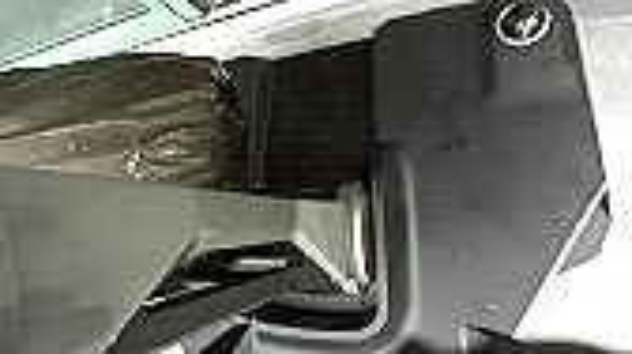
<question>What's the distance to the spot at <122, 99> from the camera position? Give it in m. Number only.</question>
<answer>0.326</answer>
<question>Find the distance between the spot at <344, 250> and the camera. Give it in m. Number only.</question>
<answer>0.312</answer>
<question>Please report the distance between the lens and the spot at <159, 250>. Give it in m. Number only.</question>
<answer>0.140</answer>
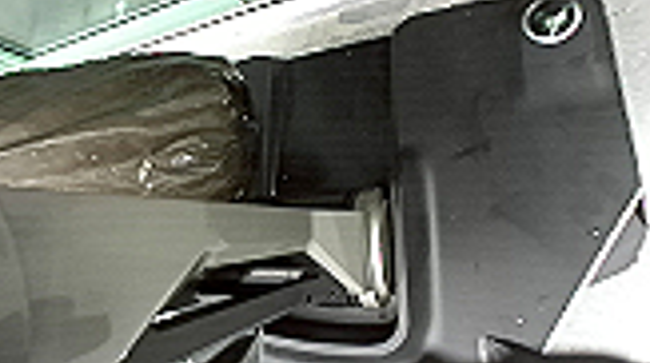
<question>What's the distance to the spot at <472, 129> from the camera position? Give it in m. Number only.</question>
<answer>0.391</answer>
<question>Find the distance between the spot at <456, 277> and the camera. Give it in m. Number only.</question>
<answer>0.364</answer>
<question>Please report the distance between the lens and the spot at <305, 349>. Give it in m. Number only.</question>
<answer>0.386</answer>
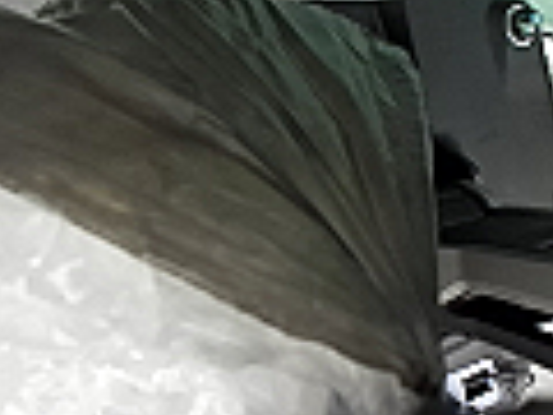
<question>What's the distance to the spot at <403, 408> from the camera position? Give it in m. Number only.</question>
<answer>0.135</answer>
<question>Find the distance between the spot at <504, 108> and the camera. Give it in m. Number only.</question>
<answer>0.531</answer>
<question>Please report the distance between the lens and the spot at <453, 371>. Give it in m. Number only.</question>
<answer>0.474</answer>
